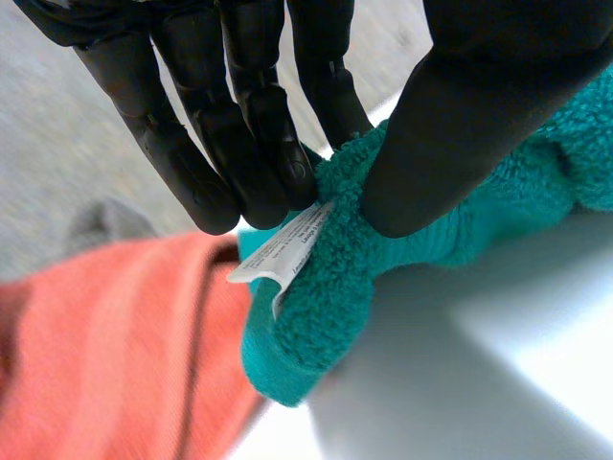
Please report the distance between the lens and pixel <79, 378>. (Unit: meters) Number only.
0.238

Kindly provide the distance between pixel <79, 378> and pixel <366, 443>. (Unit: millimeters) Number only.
184

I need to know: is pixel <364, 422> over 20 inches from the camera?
no

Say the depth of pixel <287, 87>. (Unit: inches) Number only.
24.4

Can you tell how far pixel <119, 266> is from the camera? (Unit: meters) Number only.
0.277

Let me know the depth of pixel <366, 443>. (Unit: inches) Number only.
7.1

